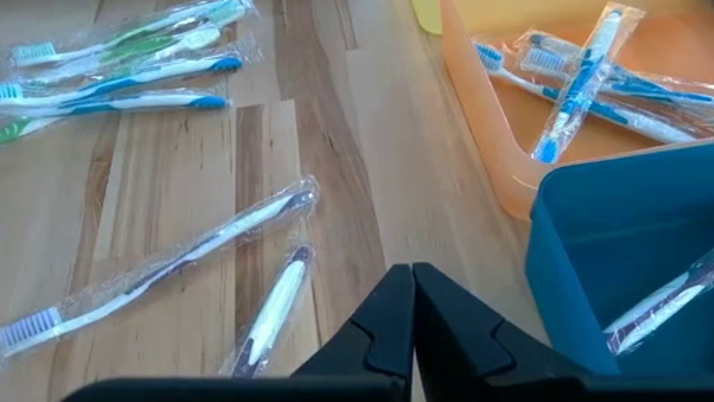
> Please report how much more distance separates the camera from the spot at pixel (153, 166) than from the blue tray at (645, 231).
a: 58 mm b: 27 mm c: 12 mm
a
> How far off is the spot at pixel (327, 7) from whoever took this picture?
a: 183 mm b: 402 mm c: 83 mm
b
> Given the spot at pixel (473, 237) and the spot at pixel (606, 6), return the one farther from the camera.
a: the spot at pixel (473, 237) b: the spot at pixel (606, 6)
b
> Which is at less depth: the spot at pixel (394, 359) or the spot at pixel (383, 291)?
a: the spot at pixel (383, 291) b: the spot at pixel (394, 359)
b
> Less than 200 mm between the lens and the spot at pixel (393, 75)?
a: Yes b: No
b
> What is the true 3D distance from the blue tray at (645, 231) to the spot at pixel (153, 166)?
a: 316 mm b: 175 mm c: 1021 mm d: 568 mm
a
